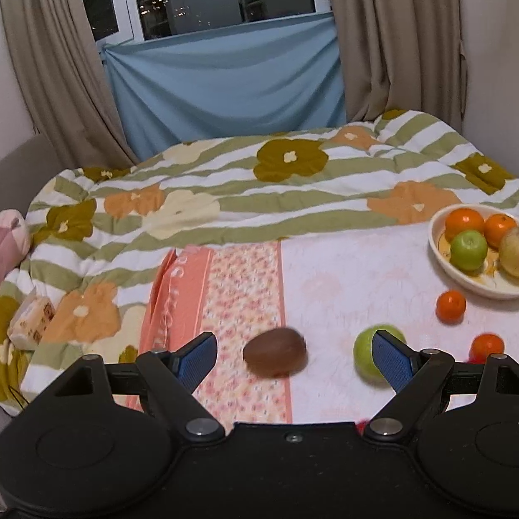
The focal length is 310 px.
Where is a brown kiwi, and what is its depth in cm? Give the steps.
Position in the image: (275, 350)
Endpoints: (244, 362), (306, 346)
Span in pixels = √((306 − 244)² + (362 − 346)²) = 64 px
Real span ≈ 6.6 cm
Distance from the camera = focal length × real span / span in pixels = 310 × 6.6 / 64 = 32.0 cm
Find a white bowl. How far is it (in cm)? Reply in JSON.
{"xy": [456, 274], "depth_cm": 35.0}
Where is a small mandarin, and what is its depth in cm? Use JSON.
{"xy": [450, 306], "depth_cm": 32.3}
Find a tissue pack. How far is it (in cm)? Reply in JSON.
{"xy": [31, 318], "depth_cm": 55.6}
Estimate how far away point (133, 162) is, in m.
1.387
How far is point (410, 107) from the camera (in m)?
1.246
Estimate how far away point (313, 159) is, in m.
0.985
